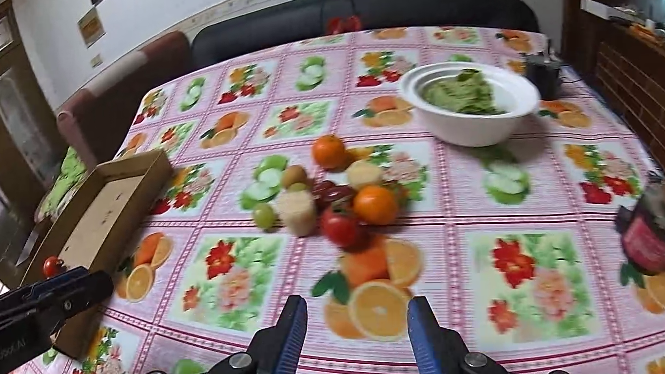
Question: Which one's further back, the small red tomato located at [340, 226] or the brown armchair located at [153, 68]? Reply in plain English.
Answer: The brown armchair, by depth.

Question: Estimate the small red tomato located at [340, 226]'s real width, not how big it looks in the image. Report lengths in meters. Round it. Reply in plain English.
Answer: 0.03 metres or so.

